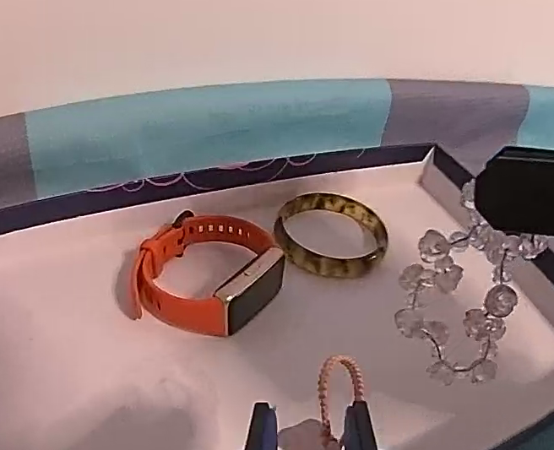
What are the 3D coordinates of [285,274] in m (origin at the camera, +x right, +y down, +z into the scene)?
(0.004, 0.024, 0.255)

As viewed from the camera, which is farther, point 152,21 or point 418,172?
point 418,172

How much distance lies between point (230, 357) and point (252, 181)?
0.349 ft

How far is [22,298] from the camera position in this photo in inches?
8.67

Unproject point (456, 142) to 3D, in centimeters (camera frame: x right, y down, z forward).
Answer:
(15.4, -7.5, 43.0)

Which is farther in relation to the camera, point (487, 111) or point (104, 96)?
point (487, 111)

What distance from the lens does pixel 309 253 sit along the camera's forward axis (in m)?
0.26

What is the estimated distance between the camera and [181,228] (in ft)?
0.81

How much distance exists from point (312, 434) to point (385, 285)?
0.466 feet

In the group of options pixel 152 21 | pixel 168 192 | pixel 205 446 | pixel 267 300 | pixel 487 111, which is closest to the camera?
pixel 205 446

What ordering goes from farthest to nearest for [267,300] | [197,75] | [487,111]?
[487,111] → [197,75] → [267,300]

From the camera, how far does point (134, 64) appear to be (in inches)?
11.78

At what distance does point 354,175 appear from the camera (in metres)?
0.31

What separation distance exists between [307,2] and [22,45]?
18.1 cm

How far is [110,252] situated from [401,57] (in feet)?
0.87

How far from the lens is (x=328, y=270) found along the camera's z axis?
0.25m

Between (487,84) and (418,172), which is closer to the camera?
(418,172)

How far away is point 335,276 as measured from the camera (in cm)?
25.7

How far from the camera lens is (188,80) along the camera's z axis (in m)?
0.32

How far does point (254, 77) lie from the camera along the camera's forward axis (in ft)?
1.12

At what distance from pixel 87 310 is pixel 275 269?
0.09 meters

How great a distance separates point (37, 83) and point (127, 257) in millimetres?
125

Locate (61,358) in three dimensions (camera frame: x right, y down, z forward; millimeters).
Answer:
(-91, 53, 199)
